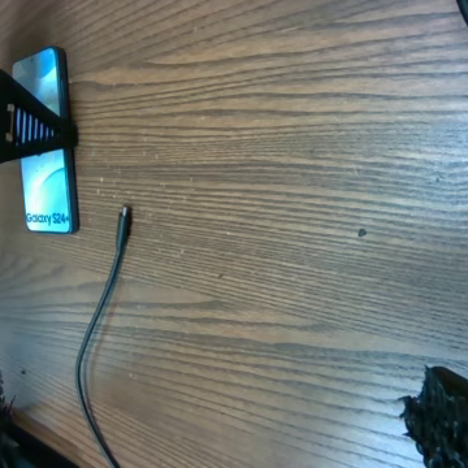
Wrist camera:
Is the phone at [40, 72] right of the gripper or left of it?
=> Looks like left.
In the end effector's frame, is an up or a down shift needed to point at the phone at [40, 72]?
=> It's up.
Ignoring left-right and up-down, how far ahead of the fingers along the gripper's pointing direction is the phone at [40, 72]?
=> Roughly 31.7 cm ahead of the tips.
